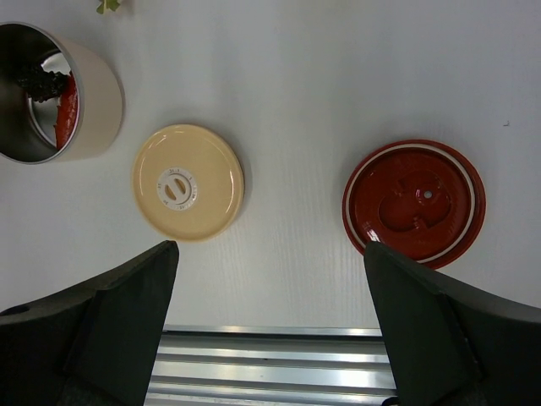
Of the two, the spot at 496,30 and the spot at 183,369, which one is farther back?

The spot at 183,369

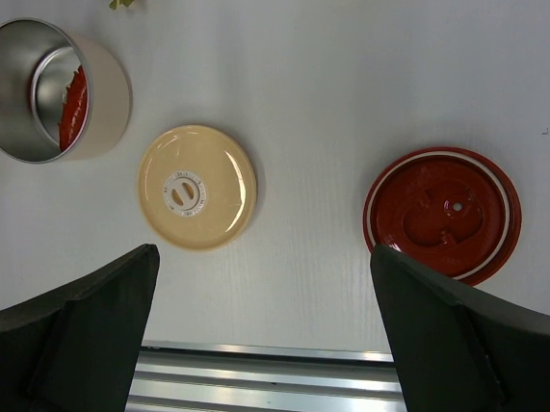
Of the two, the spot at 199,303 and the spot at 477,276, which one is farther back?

The spot at 199,303

